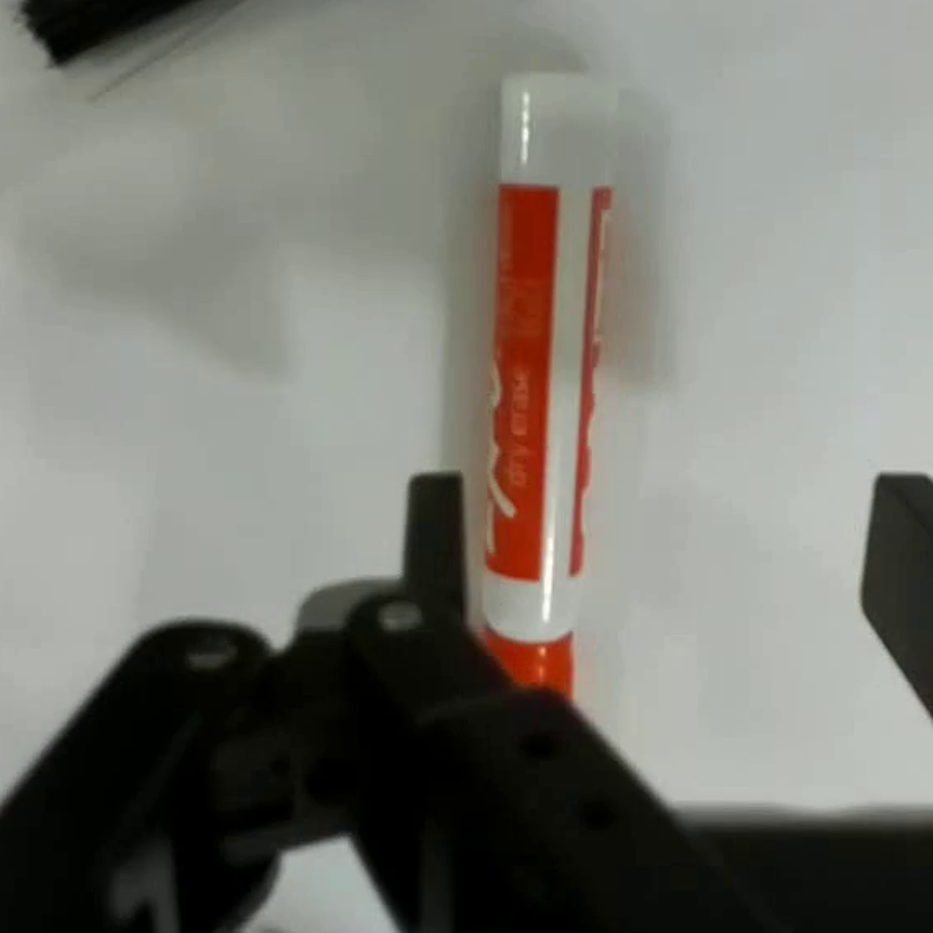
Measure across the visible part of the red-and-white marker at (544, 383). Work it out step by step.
True span ≈ 1.6 cm
Edge pixels: (491, 380), (593, 386)
Span in pixels = sqrt((593 - 491)^2 + (386 - 380)^2) = 102 px
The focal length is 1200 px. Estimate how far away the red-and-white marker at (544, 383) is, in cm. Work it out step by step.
Distance from the camera = focal length * true span / span in pixels = 1200 * 1.6 / 102 = 18.8 cm
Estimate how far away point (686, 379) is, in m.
0.207
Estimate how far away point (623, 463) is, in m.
0.210
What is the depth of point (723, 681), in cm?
21.9
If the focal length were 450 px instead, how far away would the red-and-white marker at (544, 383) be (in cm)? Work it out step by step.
Distance from the camera = focal length * true span / span in pixels = 450 * 1.6 / 102 = 7.1 cm
